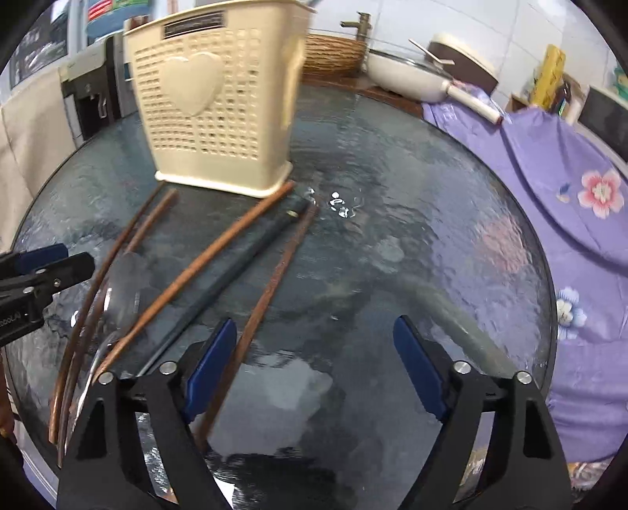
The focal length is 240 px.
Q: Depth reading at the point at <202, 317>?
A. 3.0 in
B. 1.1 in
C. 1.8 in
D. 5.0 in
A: D
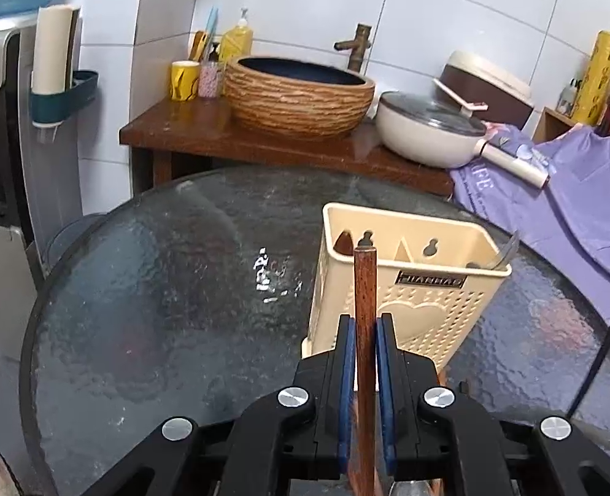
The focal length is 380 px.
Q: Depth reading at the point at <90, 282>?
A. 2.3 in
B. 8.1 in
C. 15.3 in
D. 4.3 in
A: C
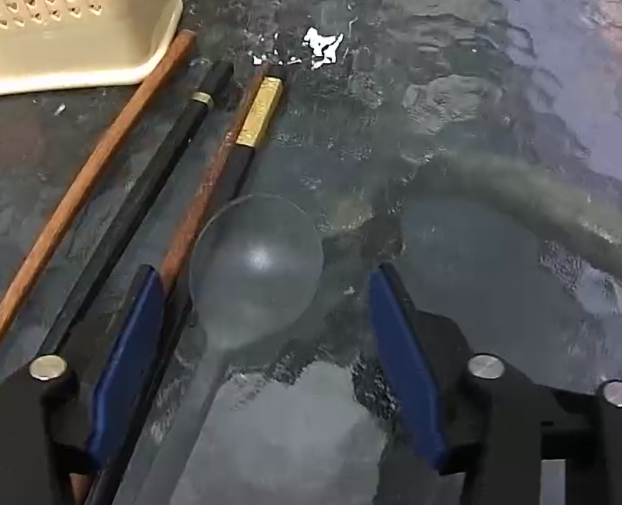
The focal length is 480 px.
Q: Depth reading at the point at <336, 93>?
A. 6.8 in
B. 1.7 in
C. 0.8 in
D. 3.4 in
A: A
